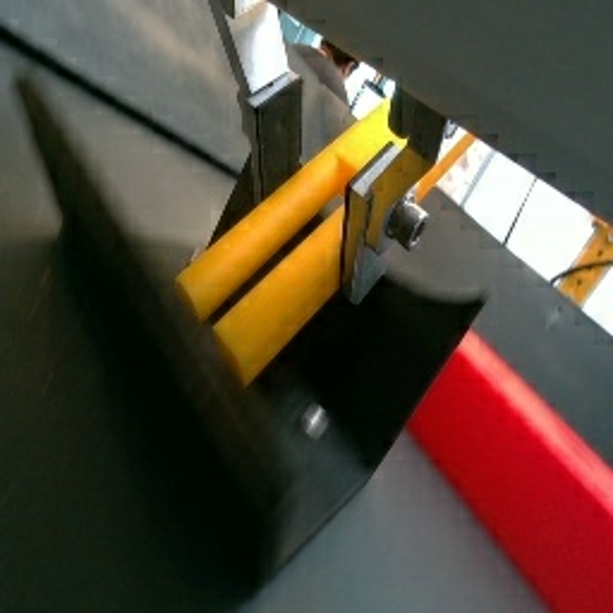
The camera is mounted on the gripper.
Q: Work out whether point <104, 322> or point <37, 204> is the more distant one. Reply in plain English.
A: Point <37, 204>, it's more distant.
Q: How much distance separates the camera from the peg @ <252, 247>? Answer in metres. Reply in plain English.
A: Roughly 0.133 m.
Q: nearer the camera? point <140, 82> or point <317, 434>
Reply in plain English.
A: Point <317, 434> is nearer the lens.
